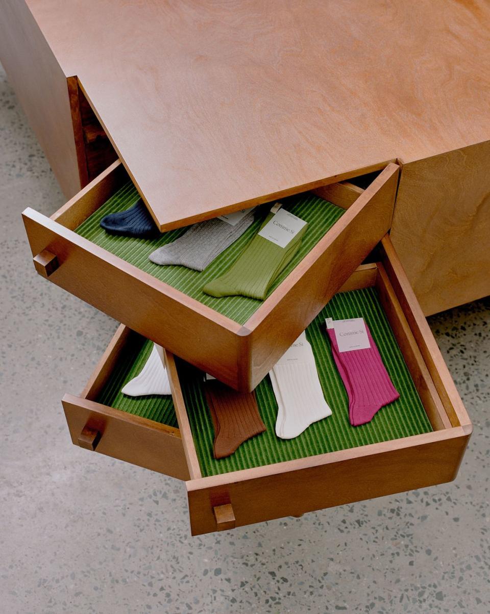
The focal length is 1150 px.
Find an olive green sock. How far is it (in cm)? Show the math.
Location: (255, 267)
Edges: (212, 296), (307, 227)
Apparent size = √((307 - 212)² + (296 - 227)²) = 117 px
Real size ≈ 25.2 cm
Distance = focal length · real size / apparent size = 1150 · 25.2 / 117 = 247.7 cm
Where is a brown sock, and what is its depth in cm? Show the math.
Location: (231, 417)
Edges: (224, 384), (237, 447)
Apparent size = √((237 - 224)² + (447 - 384)²) = 64 px
Real size ≈ 14.0 cm
Distance = focal length · real size / apparent size = 1150 · 14.0 / 64 = 251.6 cm
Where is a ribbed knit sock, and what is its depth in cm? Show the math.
Location: (202, 242)
Edges: (155, 263), (252, 220)
Apparent size = √((252 - 155)² + (263 - 220)²) = 106 px
Real size ≈ 23.4 cm
Distance = focal length · real size / apparent size = 1150 · 23.4 / 106 = 253.9 cm
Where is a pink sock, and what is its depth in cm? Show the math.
Location: (363, 379)
Edges: (333, 329), (372, 418)
Apparent size = √((372 - 333)² + (418 - 329)²) = 97 px
Real size ≈ 21.9 cm
Distance = focal length · real size / apparent size = 1150 · 21.9 / 97 = 259.6 cm
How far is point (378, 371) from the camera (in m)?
2.58
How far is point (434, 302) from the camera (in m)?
2.91
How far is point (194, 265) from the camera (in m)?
2.48
